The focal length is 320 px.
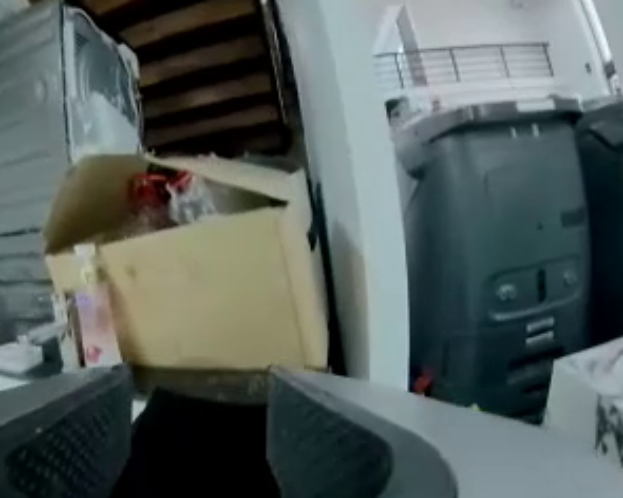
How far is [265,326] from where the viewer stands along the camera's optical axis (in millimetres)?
543

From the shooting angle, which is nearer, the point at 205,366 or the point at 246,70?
the point at 205,366

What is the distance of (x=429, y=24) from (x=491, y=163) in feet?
16.142

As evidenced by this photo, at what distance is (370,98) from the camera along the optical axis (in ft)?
2.337

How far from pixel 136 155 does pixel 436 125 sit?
0.834 m

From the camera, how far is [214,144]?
2296 millimetres

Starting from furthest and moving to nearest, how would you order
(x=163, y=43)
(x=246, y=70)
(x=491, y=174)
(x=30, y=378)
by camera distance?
(x=246, y=70)
(x=163, y=43)
(x=491, y=174)
(x=30, y=378)

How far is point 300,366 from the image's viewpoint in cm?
56.6

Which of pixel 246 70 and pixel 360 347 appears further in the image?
pixel 246 70

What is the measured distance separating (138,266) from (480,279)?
33.00 inches

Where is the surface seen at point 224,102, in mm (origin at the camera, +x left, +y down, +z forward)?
(543, -996, 1967)

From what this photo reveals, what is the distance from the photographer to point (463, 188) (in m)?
0.862

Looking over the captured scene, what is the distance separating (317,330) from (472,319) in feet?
1.714

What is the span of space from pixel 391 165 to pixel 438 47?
16.508 ft

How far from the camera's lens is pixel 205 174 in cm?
46.1

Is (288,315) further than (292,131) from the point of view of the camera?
No

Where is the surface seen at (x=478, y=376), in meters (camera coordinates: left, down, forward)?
(-0.478, 0.353, 0.891)

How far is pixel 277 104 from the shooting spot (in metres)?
2.102

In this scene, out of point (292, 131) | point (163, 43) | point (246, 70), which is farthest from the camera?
point (292, 131)

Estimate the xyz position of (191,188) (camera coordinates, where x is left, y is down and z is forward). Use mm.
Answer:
(294, -150, 745)

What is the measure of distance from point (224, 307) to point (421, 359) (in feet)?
2.336

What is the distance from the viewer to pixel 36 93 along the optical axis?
691mm

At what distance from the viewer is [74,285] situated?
1.629ft
